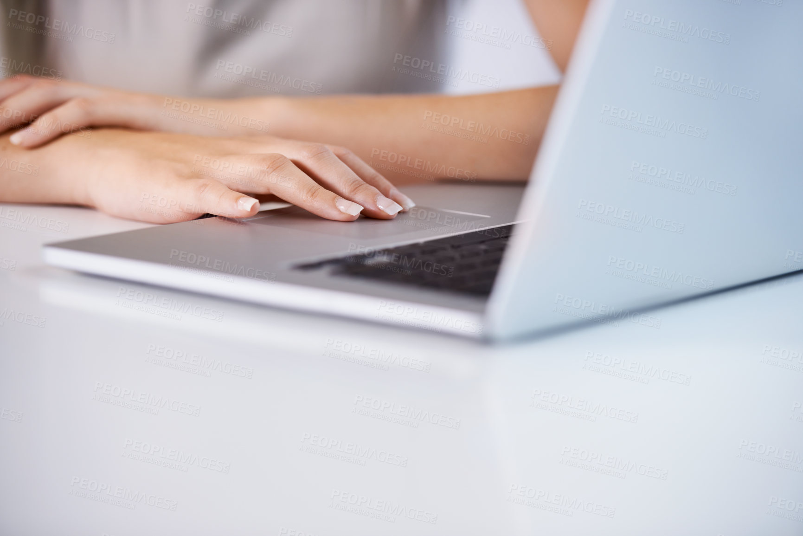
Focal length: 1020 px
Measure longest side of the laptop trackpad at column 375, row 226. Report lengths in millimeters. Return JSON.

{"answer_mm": 115}

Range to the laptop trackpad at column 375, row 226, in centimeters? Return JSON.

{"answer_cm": 49.0}

